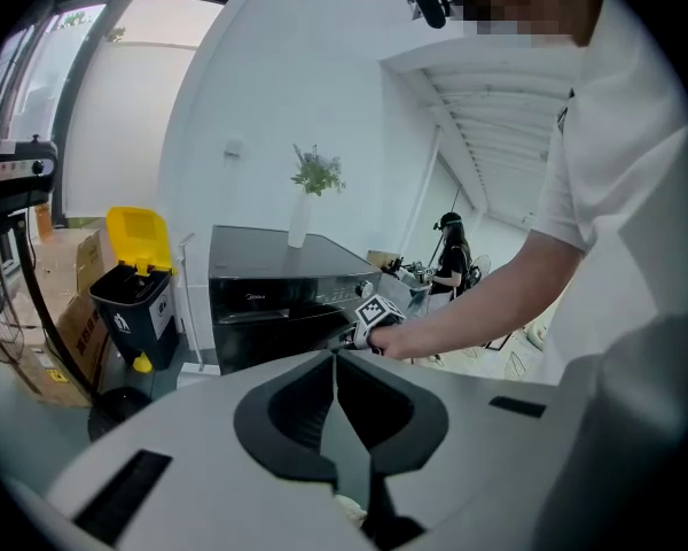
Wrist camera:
What's the range from the camera to pixel (365, 207)? Give it in m. 1.49 meters.
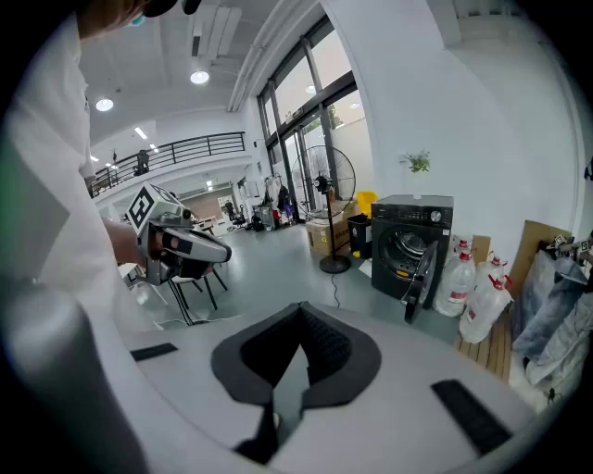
What's the range from the camera to pixel (340, 167)? Give it in m. 2.33 meters.
